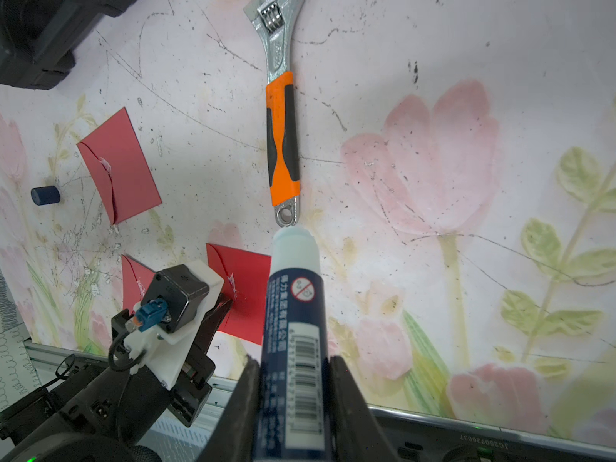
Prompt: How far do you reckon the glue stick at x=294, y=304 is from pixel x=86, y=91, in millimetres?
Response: 382 mm.

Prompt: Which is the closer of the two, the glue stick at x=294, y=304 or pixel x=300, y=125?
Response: The glue stick at x=294, y=304.

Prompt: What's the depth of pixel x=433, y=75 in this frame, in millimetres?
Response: 180 mm.

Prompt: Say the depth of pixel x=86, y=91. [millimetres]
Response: 295 mm.

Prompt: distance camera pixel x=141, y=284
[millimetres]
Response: 355 mm.

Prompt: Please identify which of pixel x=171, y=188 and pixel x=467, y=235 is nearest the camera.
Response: Pixel x=467, y=235.

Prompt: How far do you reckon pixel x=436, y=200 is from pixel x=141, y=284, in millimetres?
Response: 380 mm.

